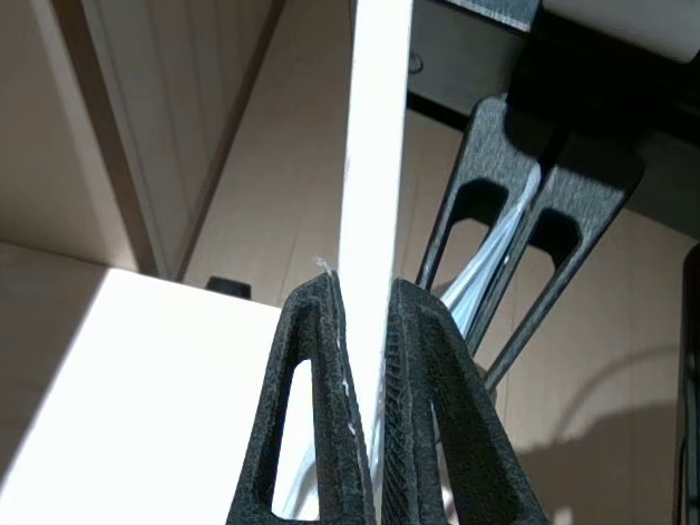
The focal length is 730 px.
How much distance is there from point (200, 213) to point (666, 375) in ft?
2.880

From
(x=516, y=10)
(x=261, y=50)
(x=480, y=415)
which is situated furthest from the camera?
(x=261, y=50)

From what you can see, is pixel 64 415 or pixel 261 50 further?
pixel 261 50

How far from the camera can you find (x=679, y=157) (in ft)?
0.522

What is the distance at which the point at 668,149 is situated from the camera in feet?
0.519

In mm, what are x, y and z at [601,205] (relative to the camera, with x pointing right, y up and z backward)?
(50, 11, -149)

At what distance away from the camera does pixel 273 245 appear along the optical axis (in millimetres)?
1408

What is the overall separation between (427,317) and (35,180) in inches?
10.56

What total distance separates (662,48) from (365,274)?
79 millimetres

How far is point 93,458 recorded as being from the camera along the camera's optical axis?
0.313 metres

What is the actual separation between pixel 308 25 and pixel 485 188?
1695 mm

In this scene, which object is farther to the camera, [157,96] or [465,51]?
[157,96]

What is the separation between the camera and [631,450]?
3.708 feet

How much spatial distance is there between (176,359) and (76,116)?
123mm

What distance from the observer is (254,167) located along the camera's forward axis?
1.507 meters

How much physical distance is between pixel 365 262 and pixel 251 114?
1.520 m

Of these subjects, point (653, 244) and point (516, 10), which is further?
point (653, 244)

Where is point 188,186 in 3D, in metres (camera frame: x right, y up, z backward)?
(-0.290, 0.133, -1.299)

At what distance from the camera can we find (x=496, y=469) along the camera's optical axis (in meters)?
0.088

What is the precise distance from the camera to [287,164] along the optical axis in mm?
1522

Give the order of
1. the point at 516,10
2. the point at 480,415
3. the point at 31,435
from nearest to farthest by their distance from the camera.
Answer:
the point at 480,415 → the point at 516,10 → the point at 31,435

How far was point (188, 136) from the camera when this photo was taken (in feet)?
4.057

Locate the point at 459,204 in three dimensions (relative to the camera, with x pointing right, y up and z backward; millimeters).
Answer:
(24, 13, -167)
